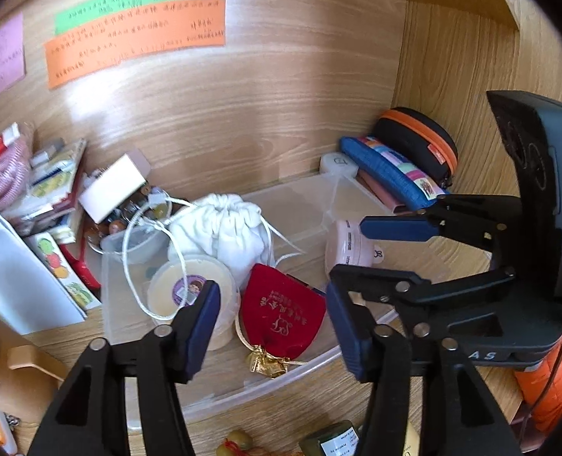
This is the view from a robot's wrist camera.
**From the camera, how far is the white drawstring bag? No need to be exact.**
Roughly 16 centimetres

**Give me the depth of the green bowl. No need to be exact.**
Not in frame

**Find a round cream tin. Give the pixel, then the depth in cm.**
(190, 284), 16 centimetres

